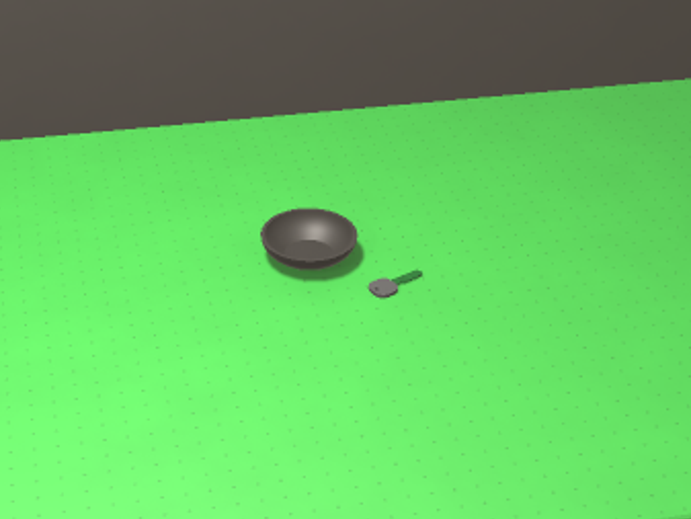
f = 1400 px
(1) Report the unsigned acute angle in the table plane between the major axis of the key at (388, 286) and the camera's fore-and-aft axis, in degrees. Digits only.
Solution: 53
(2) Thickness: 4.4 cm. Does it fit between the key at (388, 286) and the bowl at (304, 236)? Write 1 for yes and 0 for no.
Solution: 0
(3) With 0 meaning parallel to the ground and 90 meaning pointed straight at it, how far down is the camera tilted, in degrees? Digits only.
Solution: 34
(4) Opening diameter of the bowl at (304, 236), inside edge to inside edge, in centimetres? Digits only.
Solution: 7.4
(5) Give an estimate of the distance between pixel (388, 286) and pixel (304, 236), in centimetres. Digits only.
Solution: 9.7
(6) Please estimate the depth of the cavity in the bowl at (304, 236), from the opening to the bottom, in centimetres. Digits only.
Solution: 2.0
